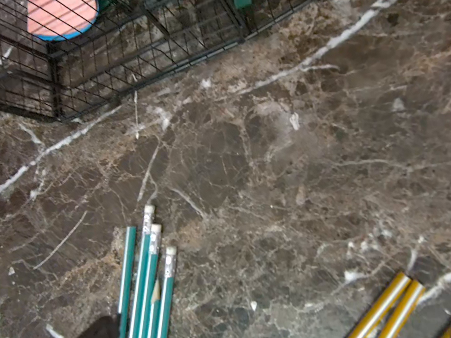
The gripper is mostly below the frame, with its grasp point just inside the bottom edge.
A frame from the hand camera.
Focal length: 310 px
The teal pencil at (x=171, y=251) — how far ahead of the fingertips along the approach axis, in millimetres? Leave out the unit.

112

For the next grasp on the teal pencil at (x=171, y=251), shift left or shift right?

left

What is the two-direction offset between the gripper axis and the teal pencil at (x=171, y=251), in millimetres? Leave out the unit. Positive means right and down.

-76, 71

